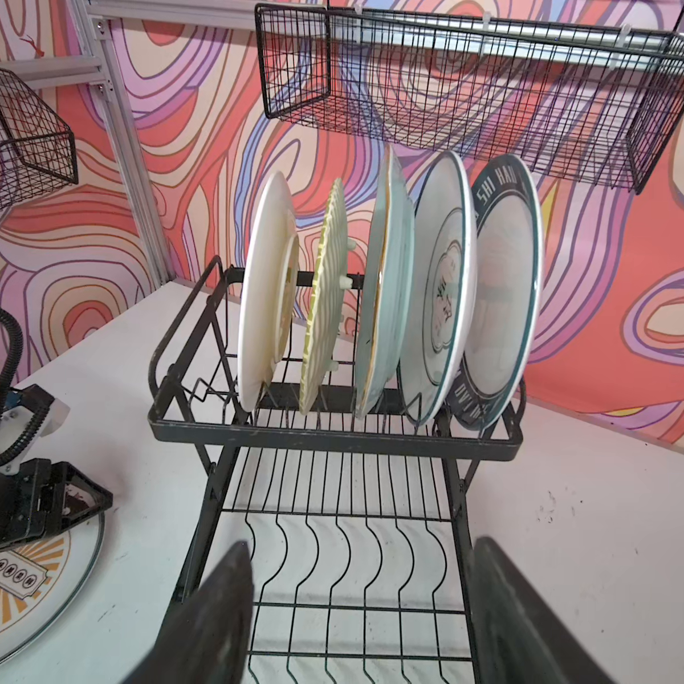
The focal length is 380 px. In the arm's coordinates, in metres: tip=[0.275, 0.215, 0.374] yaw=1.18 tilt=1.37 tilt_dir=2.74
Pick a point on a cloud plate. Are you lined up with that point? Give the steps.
Cloud plate: at (444, 284)
Where the gripper would land if it went straight down: below the picture
Offset right in the picture ≈ 0.079 m
Offset up in the picture ≈ 0.229 m
Picture right, in the arm's axes = (cos(yaw), sin(yaw)) = (cos(1.18), sin(1.18)) = (0.381, 0.925)
Picture up, in the arm's axes = (-sin(yaw), cos(yaw)) = (-0.925, 0.381)
Move = offset right × picture right + offset up × picture up = 0.079 × (0.381, 0.925) + 0.229 × (-0.925, 0.381) = (-0.182, 0.160) m
Target = tip + move = (0.275, 0.215) + (-0.182, 0.160) = (0.093, 0.375) m
Distance to move = √((-0.182)² + 0.160²) = 0.242 m
Lined up (within 0.02 m)? 0.242 ≥ 0.02, so no
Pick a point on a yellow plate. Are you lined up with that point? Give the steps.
Yellow plate: at (326, 297)
Where the gripper would land if it went straight down: below the picture
Offset right in the picture ≈ -0.015 m
Offset up in the picture ≈ 0.162 m
Picture right, in the arm's axes = (cos(yaw), sin(yaw)) = (cos(1.18), sin(1.18)) = (0.381, 0.925)
Picture up, in the arm's axes = (-sin(yaw), cos(yaw)) = (-0.925, 0.381)
Move = offset right × picture right + offset up × picture up = -0.015 × (0.381, 0.925) + 0.162 × (-0.925, 0.381) = (-0.156, 0.048) m
Target = tip + move = (0.275, 0.215) + (-0.156, 0.048) = (0.119, 0.263) m
Distance to move = √((-0.156)² + 0.048²) = 0.163 m
Lined up (within 0.02 m)? 0.163 ≥ 0.02, so no
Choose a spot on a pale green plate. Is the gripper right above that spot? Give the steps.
Pale green plate: at (387, 284)
Where the gripper would land if it went straight down: below the picture
Offset right in the picture ≈ 0.022 m
Offset up in the picture ≈ 0.147 m
Picture right, in the arm's axes = (cos(yaw), sin(yaw)) = (cos(1.18), sin(1.18)) = (0.381, 0.925)
Picture up, in the arm's axes = (-sin(yaw), cos(yaw)) = (-0.925, 0.381)
Move = offset right × picture right + offset up × picture up = 0.022 × (0.381, 0.925) + 0.147 × (-0.925, 0.381) = (-0.128, 0.076) m
Target = tip + move = (0.275, 0.215) + (-0.128, 0.076) = (0.147, 0.291) m
Distance to move = √((-0.128)² + 0.076²) = 0.149 m
Lined up (within 0.02 m)? 0.149 ≥ 0.02, so no
